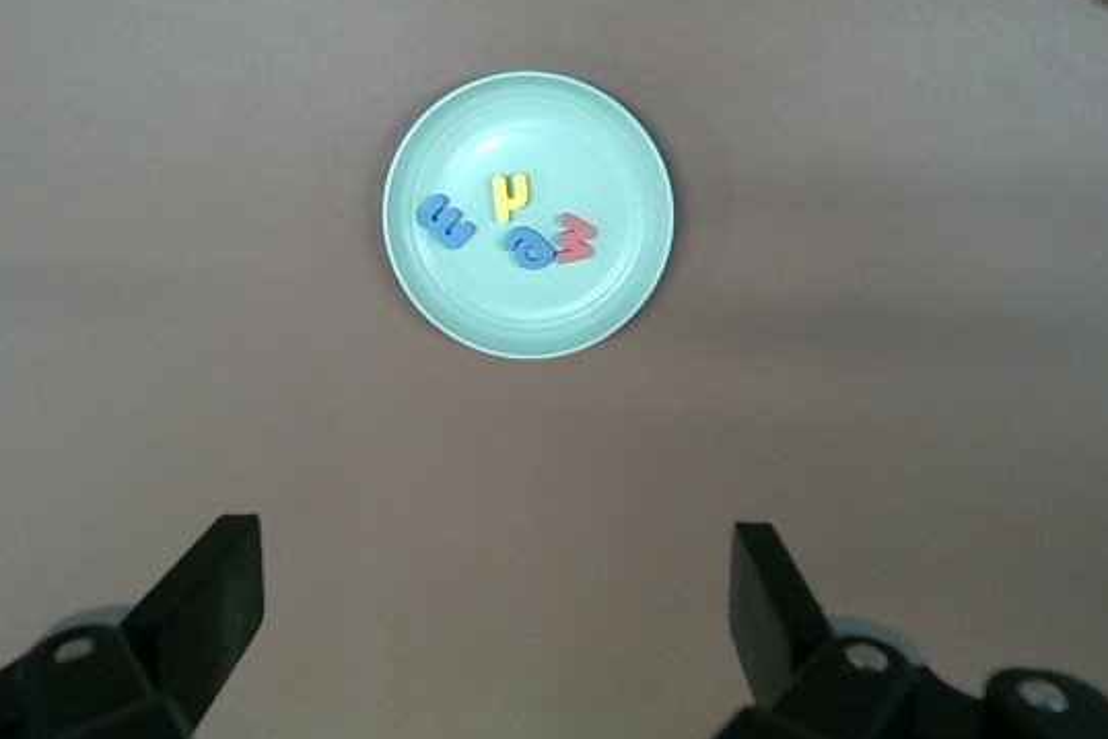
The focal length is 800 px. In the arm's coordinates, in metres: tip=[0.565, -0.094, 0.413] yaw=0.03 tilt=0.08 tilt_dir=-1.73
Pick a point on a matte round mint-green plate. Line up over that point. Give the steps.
Matte round mint-green plate: pixel (485, 276)
Going straight down, the gripper lands at: (542, 250)
Offset right in the image ≈ -0.042 m
Offset up in the image ≈ -0.019 m
Image right, in the arm's axes = (cos(yaw), sin(yaw)) = (cos(0.03), sin(0.03)) = (1.000, 0.030)
Image up, in the arm's axes = (-sin(yaw), cos(yaw)) = (-0.030, 1.000)
Move = offset right * image right + offset up * image up = -0.042 * (1.000, 0.030) + (-0.019) * (-0.030, 1.000) = (-0.041, -0.020) m
Goal = tip + move = (0.565, -0.094) + (-0.041, -0.020) = (0.524, -0.114) m
Length of the move = sqrt((-0.041)^2 + (-0.020)^2) = 0.046 m
Lined up before moving (within 0.02 m)? 0.046 >= 0.02, so no
